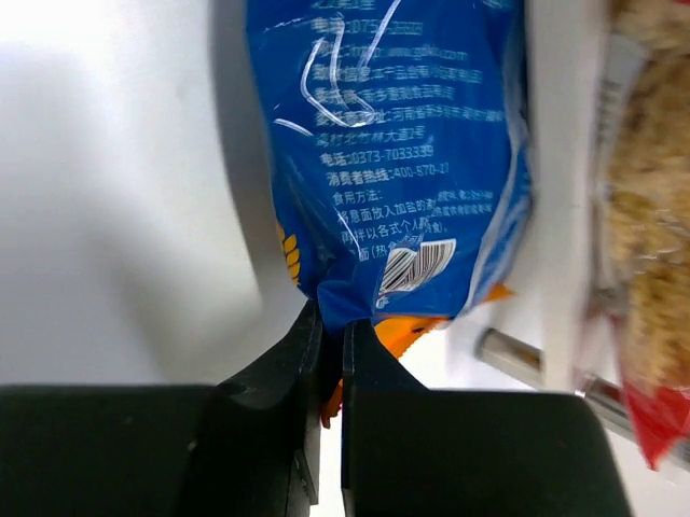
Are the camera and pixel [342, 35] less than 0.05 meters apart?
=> no
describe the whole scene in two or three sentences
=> A black two-jaw gripper is pinching the end of a blue plastic package printed with white Chinese text and a barcode. The background is mostly white, with a blurry metal rod at the lower right. Along the right edge is a blurry clear package with tan contents and a red end.
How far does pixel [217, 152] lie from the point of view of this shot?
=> around 0.130 meters
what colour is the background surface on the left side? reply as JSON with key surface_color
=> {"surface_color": "white"}
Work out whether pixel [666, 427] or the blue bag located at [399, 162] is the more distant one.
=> pixel [666, 427]
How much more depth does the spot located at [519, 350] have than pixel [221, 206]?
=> around 0.141 meters
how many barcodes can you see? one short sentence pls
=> There is one barcode visible.
